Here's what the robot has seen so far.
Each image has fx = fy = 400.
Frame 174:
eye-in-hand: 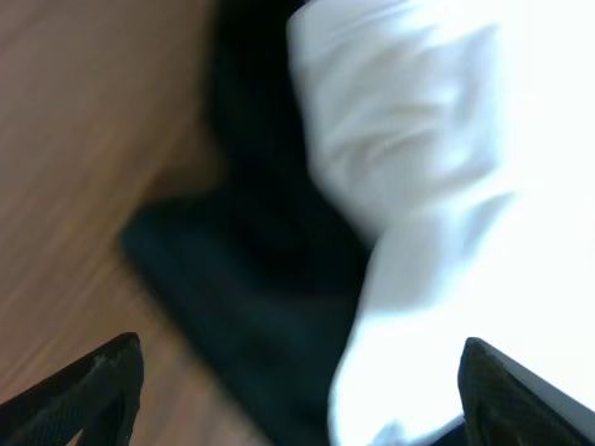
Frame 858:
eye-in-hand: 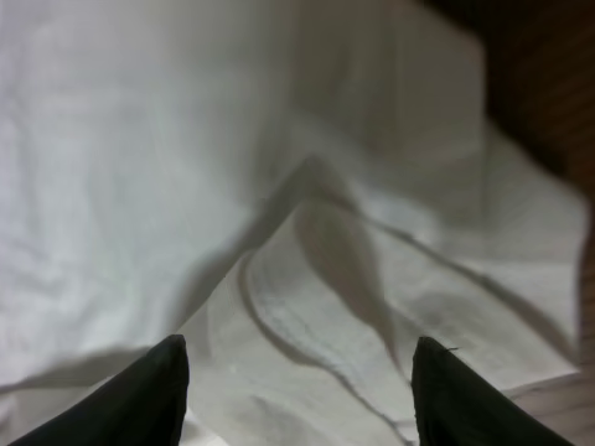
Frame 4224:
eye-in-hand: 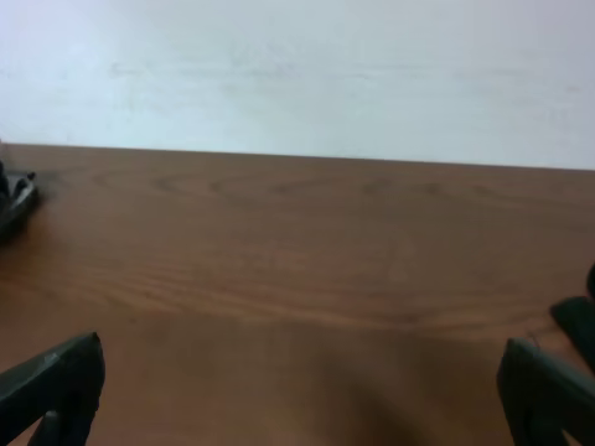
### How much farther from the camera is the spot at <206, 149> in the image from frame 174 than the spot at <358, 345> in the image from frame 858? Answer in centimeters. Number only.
2.7

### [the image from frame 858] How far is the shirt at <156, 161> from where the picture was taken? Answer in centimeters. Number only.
13.6

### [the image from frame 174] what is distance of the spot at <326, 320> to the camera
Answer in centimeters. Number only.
15.5

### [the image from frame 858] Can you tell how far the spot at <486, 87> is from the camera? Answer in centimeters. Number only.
10.2

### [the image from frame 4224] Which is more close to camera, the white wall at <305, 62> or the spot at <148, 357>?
spot at <148, 357>

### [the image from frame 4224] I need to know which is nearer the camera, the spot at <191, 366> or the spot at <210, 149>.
spot at <191, 366>

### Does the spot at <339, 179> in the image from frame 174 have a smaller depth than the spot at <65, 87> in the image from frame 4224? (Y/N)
Y.

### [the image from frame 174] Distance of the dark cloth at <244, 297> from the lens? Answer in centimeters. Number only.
16.1

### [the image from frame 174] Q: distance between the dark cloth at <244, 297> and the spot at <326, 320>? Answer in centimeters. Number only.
3.4

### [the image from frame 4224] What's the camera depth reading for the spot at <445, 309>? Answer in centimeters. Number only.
43.3

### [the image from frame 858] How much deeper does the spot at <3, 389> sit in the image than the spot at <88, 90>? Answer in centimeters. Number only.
7.1

